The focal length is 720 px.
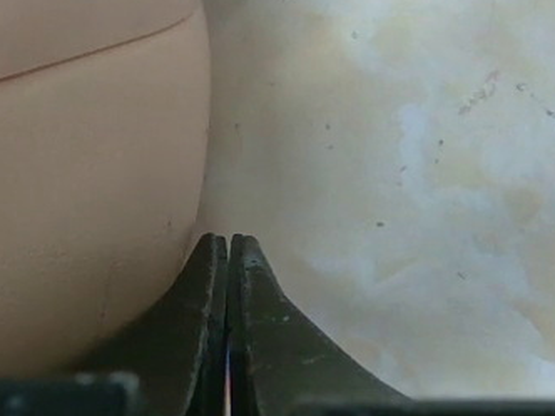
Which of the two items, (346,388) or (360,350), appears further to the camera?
(360,350)

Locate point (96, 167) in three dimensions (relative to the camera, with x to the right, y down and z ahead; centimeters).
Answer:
(-2.7, -0.6, 10.7)

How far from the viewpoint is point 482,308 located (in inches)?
5.75

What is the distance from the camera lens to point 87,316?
0.108 m

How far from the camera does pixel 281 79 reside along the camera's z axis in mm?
148

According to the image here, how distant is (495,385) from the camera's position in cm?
15.1

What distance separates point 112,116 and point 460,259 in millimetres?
74

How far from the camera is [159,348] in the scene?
0.089 meters

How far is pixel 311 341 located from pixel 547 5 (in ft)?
0.228

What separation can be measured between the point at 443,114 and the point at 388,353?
5.5cm

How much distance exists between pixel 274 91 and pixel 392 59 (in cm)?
2.6

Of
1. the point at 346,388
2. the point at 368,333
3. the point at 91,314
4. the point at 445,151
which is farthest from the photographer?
the point at 368,333

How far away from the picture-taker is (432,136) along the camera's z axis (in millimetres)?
138

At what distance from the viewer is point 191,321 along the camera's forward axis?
99 millimetres

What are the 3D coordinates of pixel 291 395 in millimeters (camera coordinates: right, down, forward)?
(1, 19, 75)

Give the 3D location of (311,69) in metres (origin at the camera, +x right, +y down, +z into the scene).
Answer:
(0.007, -0.028, 0.144)

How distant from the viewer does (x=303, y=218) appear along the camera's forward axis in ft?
0.518

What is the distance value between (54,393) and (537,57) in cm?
11.0

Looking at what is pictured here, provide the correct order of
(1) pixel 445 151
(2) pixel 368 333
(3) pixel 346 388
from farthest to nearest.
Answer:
(2) pixel 368 333 → (1) pixel 445 151 → (3) pixel 346 388

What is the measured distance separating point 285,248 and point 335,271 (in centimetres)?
1.2

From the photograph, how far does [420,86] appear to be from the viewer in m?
0.135

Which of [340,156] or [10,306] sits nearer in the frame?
[10,306]
